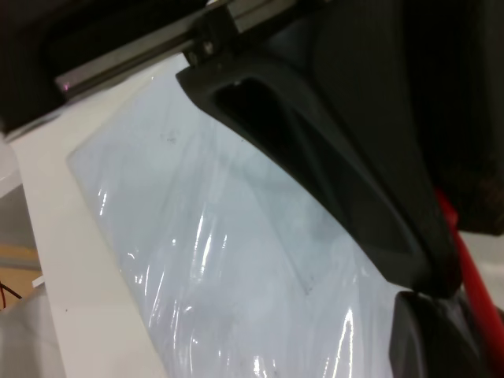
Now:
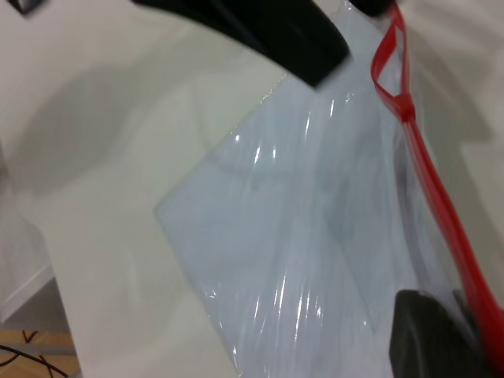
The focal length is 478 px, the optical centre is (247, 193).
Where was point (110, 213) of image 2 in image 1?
[104, 147]
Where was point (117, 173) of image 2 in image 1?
[115, 102]
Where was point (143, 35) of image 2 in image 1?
out of view
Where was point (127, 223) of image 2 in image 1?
[124, 163]
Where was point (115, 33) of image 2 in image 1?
out of view
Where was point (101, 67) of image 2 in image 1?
out of view
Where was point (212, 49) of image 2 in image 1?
out of view
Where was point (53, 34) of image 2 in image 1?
out of view
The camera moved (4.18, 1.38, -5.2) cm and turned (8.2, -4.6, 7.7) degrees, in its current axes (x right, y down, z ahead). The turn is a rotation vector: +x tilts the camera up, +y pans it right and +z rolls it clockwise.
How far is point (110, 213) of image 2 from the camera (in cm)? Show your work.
Same point in image 1: (104, 147)
Lens distortion: small
Corrected for the turn = (104, 147) rotated by (-8.2, 4.6, -7.7) degrees = (145, 232)
Parallax in x = 145 − 110 = 35 px
Pixels from centre = 145 − 247 = -102 px
Depth = (focal length × move right − pixels from centre × move ahead) ÷ parallax = (478 × 4.18 − (-102) × (-5.2)) ÷ 35 = (1998.04 − 530.4) ÷ 35 = 1467.64 ÷ 35 = 41.9 cm
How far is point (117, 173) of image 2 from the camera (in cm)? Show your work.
Same point in image 1: (115, 102)
Lens distortion: small
Corrected for the turn = (115, 102) rotated by (-8.2, 4.6, -7.7) degrees = (151, 188)
Parallax in x = 151 − 117 = 34 px
Pixels from centre = 151 − 247 = -96 px
Depth = (focal length × move right − pixels from centre × move ahead) ÷ parallax = (478 × 4.18 − (-96) × (-5.2)) ÷ 34 = (1998.04 − 499.2) ÷ 34 = 1498.84 ÷ 34 = 44.1 cm
